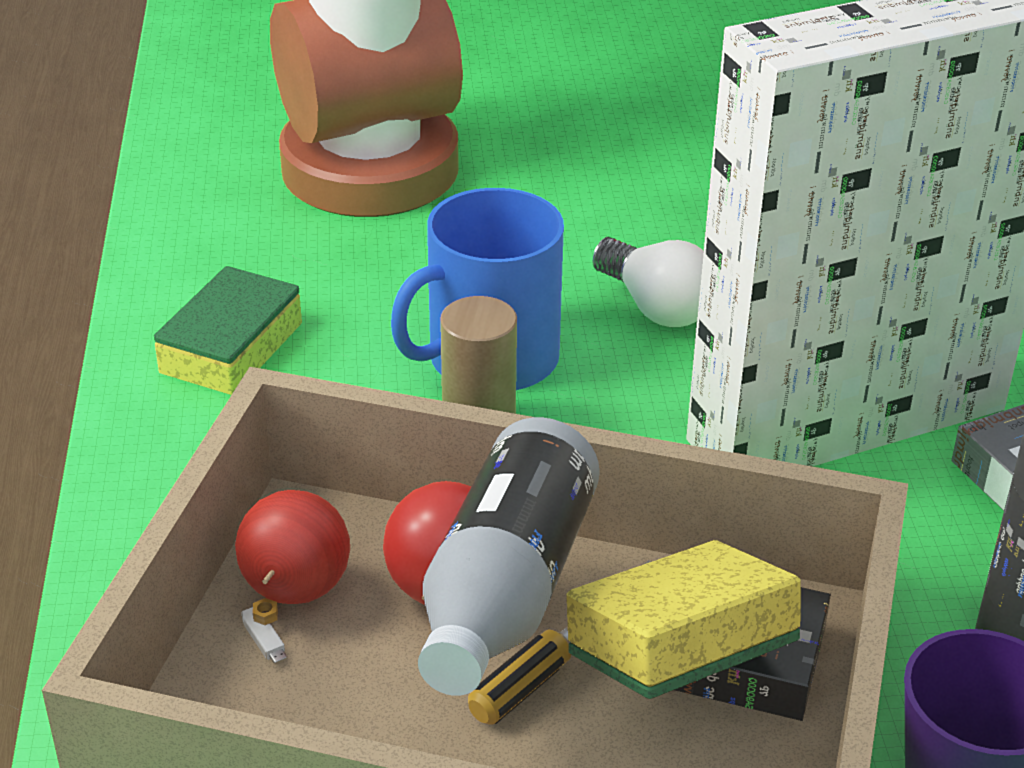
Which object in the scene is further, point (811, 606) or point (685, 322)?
point (685, 322)

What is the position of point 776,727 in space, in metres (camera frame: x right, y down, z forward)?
(0.136, 0.177, 0.894)

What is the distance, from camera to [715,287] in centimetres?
99.2

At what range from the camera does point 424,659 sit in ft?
2.581

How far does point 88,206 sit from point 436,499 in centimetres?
203.0

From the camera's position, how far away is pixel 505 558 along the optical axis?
815 mm

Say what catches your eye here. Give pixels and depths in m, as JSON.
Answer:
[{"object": "nut", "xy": [262, 607], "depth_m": 0.944}, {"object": "sponge", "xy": [683, 617], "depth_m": 0.829}]

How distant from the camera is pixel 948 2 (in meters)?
0.933

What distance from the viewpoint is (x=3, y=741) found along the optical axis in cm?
193.8

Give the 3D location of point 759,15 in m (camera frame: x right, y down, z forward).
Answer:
(0.221, -0.329, 1.549)

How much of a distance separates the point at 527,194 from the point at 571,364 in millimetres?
116

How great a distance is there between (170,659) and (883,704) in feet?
1.242

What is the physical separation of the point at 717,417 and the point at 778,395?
4.1cm

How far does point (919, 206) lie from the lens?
3.173 feet

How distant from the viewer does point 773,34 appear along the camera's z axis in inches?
35.48

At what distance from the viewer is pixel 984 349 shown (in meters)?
1.063

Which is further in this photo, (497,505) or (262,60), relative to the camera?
(262,60)

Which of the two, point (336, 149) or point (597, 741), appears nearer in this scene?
point (597, 741)
